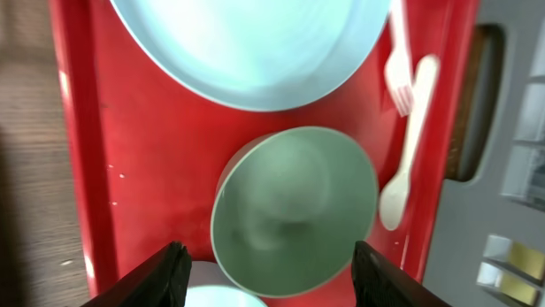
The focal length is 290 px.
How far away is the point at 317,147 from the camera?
215 mm

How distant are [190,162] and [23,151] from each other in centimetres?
9.5

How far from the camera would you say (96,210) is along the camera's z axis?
0.178 metres

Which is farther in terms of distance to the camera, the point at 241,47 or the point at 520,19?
the point at 520,19

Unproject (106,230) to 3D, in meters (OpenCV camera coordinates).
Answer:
(-0.109, 0.051, 0.188)

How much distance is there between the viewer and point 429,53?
249 mm

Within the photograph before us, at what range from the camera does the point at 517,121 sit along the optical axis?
24.4 cm

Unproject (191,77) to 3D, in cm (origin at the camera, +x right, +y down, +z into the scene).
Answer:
(-4.9, -4.6, 17.4)

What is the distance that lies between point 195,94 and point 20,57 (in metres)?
0.093

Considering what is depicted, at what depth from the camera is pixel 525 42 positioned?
23.4cm

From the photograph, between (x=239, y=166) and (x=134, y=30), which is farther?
(x=239, y=166)

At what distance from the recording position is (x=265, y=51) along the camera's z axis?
7.71 inches

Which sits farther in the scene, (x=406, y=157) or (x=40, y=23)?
(x=406, y=157)

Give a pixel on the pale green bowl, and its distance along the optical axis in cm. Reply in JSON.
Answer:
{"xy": [295, 210], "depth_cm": 23.7}

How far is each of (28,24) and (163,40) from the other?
0.067 meters

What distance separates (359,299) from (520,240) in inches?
9.73

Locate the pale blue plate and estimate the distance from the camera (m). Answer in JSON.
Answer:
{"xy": [245, 39], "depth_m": 0.189}

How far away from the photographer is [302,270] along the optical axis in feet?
0.701

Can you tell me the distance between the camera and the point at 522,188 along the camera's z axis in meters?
0.250
